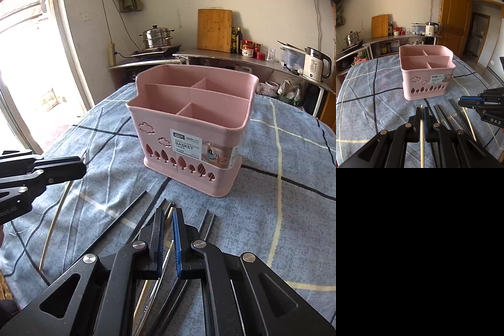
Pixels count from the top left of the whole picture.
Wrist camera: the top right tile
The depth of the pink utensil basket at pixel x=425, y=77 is 199mm.
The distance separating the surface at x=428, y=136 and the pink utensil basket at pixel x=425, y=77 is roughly 149mm.
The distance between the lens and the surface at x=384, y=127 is 170mm.
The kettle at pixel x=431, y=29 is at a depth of 990mm.
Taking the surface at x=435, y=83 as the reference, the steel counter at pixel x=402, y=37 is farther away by 715mm.
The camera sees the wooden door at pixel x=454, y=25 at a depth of 1116mm.
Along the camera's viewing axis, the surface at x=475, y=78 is 355mm out.
